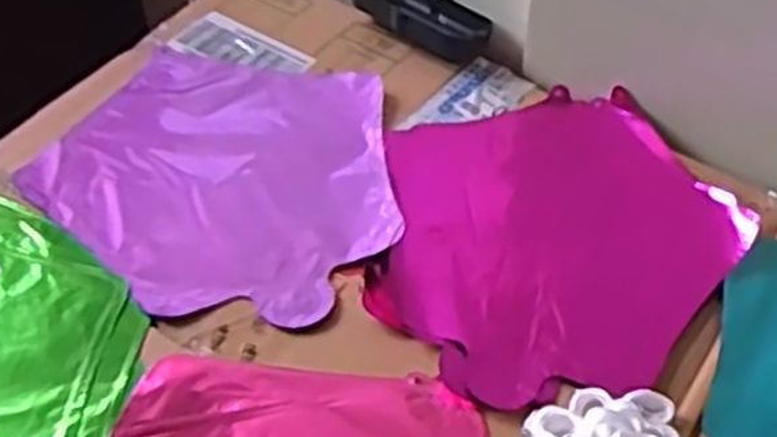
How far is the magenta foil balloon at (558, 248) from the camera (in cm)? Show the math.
Edge pixels: (382, 256), (744, 253)
Actual size ≈ 22.9 cm
Size in pixels = √((744 − 382)² + (256 − 253)²) = 362 px
Focal length ≈ 990 px
Distance from the camera = focal length × actual size / size in pixels = 990 × 22.9 / 362 = 62.6 cm
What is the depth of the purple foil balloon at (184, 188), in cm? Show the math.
Edge pixels: (12, 183), (392, 186)
Actual size ≈ 24.7 cm
Size in pixels = √((392 − 12)² + (186 − 183)²) = 380 px
Distance from the camera = focal length × actual size / size in pixels = 990 × 24.7 / 380 = 64.3 cm
